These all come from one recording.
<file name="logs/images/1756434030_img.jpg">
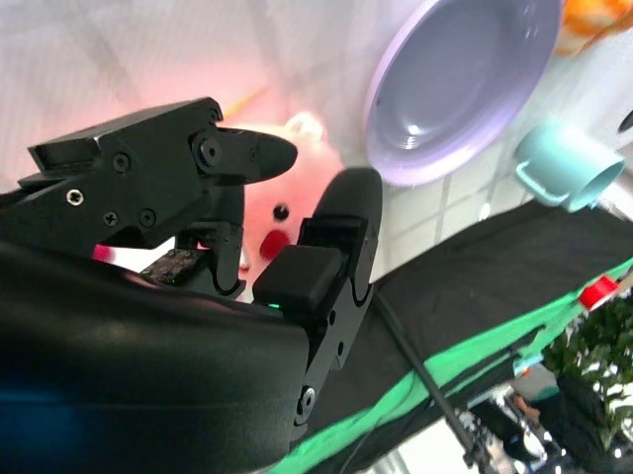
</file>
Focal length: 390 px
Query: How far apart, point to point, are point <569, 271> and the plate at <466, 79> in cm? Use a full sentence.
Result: The Euclidean distance from point <569, 271> to the plate at <466, 79> measures 71.1 cm.
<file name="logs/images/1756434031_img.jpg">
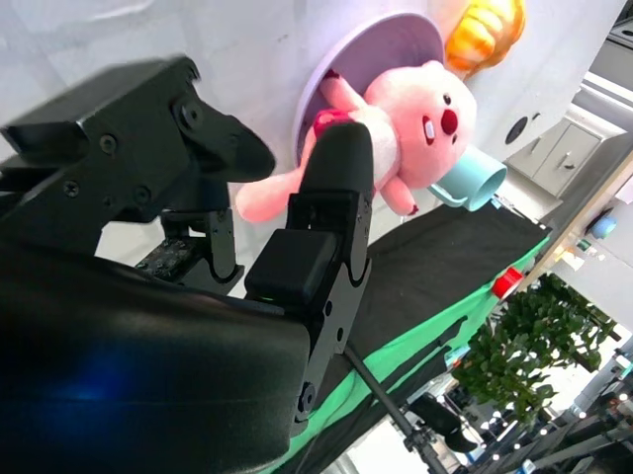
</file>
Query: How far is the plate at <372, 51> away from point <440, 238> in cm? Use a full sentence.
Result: The real-world distance between the plate at <372, 51> and point <440, 238> is approximately 74.7 cm.
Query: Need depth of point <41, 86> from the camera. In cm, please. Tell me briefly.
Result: Point <41, 86> lies at roughly 22.0 cm from the camera.
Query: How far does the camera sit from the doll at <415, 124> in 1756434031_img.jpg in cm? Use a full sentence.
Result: From the lens, the doll at <415, 124> in 1756434031_img.jpg is about 32.1 cm away.
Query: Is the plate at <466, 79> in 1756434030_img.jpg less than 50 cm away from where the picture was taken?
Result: Yes.
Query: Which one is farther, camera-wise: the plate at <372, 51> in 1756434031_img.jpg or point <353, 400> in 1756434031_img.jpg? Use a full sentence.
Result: Between the plate at <372, 51> in 1756434031_img.jpg and point <353, 400> in 1756434031_img.jpg, the one lying at greater depth is point <353, 400> in 1756434031_img.jpg.
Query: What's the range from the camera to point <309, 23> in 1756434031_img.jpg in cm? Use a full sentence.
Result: Looking through the camera, point <309, 23> in 1756434031_img.jpg is about 31.2 cm away.
